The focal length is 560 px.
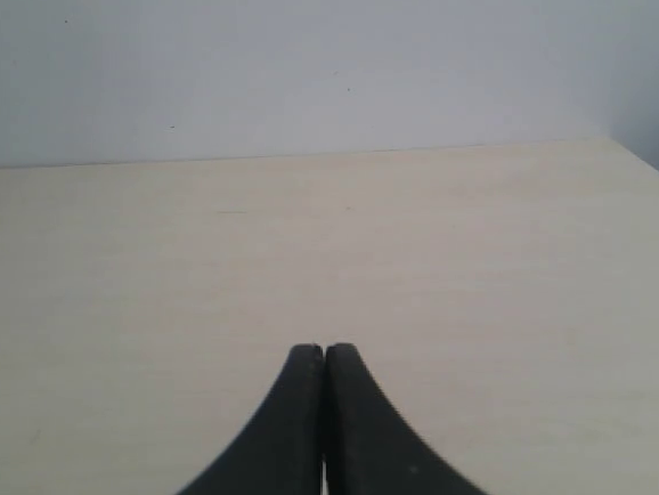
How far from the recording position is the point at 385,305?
0.443 m

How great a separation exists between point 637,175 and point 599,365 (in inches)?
13.33

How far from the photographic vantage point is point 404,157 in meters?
0.679

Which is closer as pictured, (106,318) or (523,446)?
(523,446)

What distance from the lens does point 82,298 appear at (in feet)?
1.472

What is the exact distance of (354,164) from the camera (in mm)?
660

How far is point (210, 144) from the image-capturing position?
67.1 centimetres

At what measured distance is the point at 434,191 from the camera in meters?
0.606

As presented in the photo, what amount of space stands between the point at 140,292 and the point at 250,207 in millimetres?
160

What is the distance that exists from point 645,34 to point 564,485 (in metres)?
0.546

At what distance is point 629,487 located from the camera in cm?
31.4

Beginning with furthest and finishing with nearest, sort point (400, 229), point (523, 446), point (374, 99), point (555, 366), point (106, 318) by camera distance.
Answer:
point (374, 99)
point (400, 229)
point (106, 318)
point (555, 366)
point (523, 446)

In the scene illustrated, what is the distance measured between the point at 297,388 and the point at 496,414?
29.1 cm

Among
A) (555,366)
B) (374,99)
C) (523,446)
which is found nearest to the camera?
(523,446)

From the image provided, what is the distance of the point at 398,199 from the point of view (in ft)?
1.938

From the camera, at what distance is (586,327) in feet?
1.385

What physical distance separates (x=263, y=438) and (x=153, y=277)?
41.4 centimetres

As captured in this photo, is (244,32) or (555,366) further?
(244,32)

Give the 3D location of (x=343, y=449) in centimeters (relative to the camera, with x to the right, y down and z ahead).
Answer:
(0.2, 2.8, 8.0)

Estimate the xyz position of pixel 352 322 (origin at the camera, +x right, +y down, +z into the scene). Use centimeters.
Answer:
(1.8, 5.6, 42.6)

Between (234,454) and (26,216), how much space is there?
562 mm

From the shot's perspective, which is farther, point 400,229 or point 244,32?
point 244,32

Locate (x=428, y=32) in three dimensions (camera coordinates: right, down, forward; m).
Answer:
(0.108, -0.237, 0.617)
